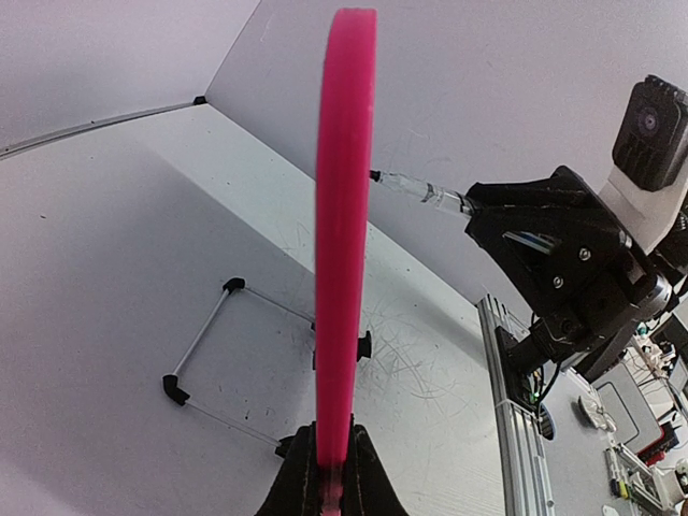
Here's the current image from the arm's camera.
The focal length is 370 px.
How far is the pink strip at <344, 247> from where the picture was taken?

around 2.0 inches

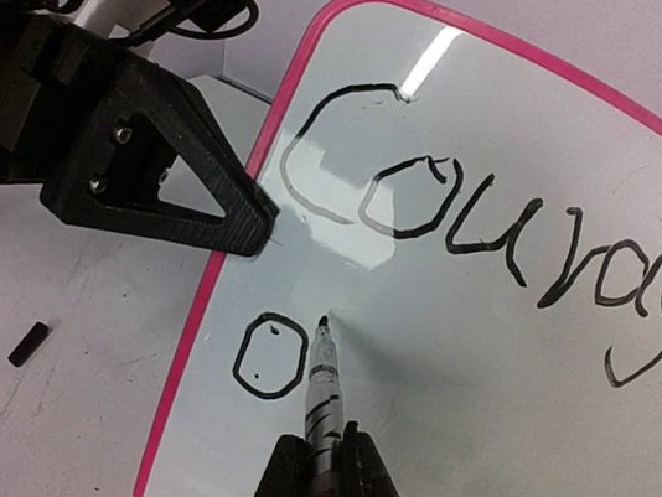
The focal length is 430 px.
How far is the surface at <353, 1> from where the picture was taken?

around 5.5 inches

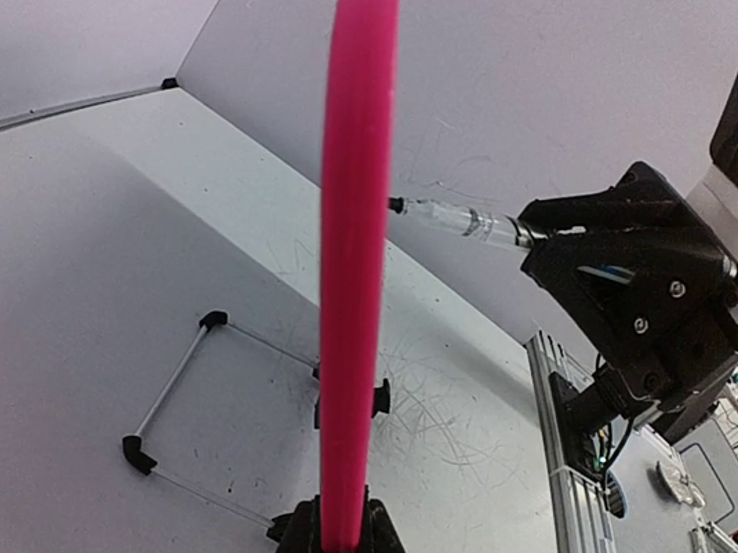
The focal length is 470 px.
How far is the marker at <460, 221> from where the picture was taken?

around 5.3 inches

